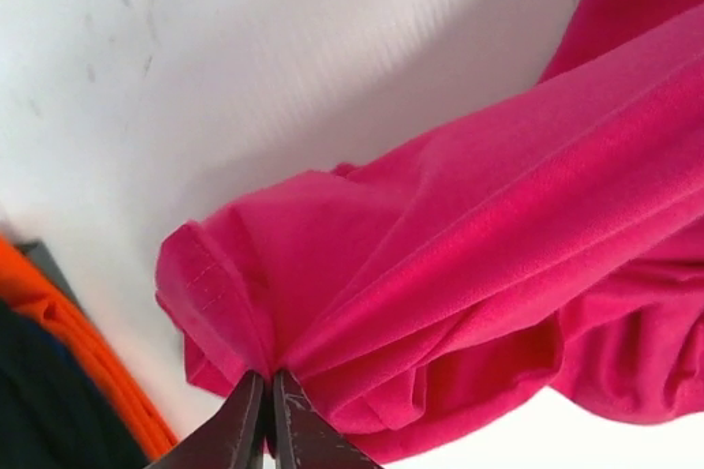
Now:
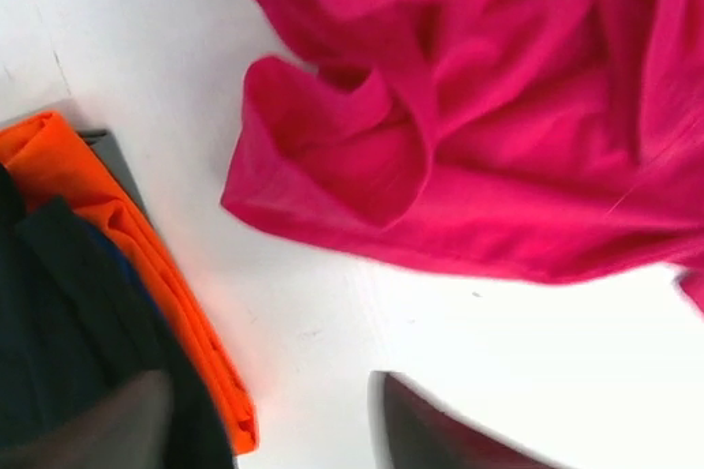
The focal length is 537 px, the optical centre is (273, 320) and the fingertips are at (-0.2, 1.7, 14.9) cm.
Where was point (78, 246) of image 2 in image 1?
[17, 337]
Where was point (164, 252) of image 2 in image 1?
[96, 335]
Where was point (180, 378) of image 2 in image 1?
[114, 439]
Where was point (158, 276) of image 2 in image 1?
[91, 355]
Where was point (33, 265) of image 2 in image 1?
out of view
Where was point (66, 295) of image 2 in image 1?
[8, 378]
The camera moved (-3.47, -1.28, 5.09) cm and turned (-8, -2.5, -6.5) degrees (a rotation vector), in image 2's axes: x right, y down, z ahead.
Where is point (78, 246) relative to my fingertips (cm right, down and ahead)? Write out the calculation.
In image 1: (17, 337)
Lens distortion: small
Without the rotation = (17, 337) rotated by (8, 2.5, 6.5) degrees = (47, 235)
Parallax in x = 47 - 78 = -31 px
Pixels from centre = 47 - 273 = -226 px
Depth = (focal length * move right - pixels from centre * move ahead) / parallax = (537 * (-3.47) - (-226) * 5.09) / (-31) = (-1863.39 - (-1150.34)) / (-31) = -713.05 / (-31) = 23.0 cm
Right of the camera = (x - centre x) * depth / focal length = (78 - 273) * 23.0 / 537 = -8.4 cm
Down from the camera = (y - centre y) * depth / focal length = (246 - 320) * 23.0 / 537 = -3.2 cm
Offset = (right, down, depth) - fingertips = (-8.4, -3.2, 23.0) - (-0.2, 1.7, 14.9) = (-8.2, -4.9, 8.1) cm
Would closing now pinch that exact spot? no
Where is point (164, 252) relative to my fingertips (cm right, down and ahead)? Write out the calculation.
In image 1: (96, 335)
Lens distortion: small
Without the rotation = (96, 335) rotated by (8, 2.5, 6.5) degrees = (124, 241)
Parallax in x = 124 - 164 = -40 px
Pixels from centre = 124 - 273 = -149 px
Depth = (focal length * move right - pixels from centre * move ahead) / parallax = (537 * (-3.47) - (-149) * 5.09) / (-40) = (-1863.39 - (-758.41)) / (-40) = -1104.98 / (-40) = 27.6 cm
Right of the camera = (x - centre x) * depth / focal length = (164 - 273) * 27.6 / 537 = -5.6 cm
Down from the camera = (y - centre y) * depth / focal length = (252 - 320) * 27.6 / 537 = -3.5 cm
Offset = (right, down, depth) - fingertips = (-5.6, -3.5, 27.6) - (-0.2, 1.7, 14.9) = (-5.4, -5.2, 12.7) cm
Would closing now pinch that exact spot? no
